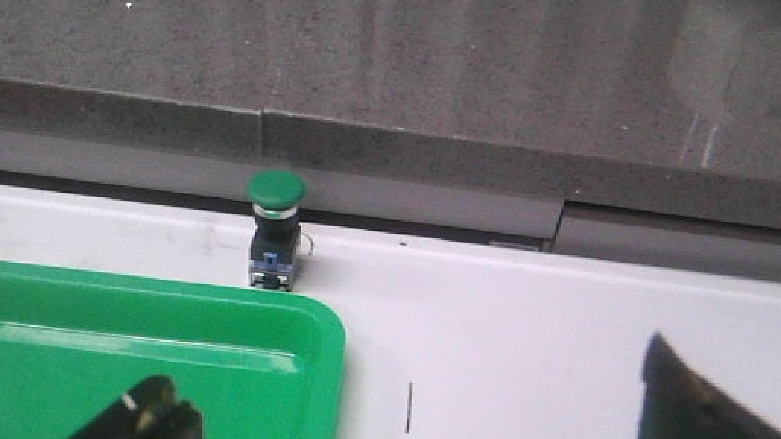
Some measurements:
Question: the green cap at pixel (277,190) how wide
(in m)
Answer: About 0.036 metres

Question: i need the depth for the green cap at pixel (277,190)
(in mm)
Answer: About 481 millimetres

